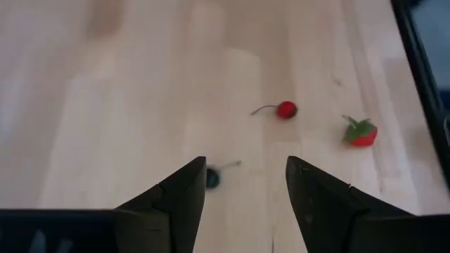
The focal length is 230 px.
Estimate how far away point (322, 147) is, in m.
0.286
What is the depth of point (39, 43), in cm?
28.6
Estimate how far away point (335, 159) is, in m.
0.283
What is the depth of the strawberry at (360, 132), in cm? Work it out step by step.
Real size ~ 3.0 cm
Endpoints: (360, 121), (360, 146)
Size in the image = 146 - 121 = 25 px
Depth = focal length * real size / size in the image = 230 * 3.0 / 25 = 27.6 cm
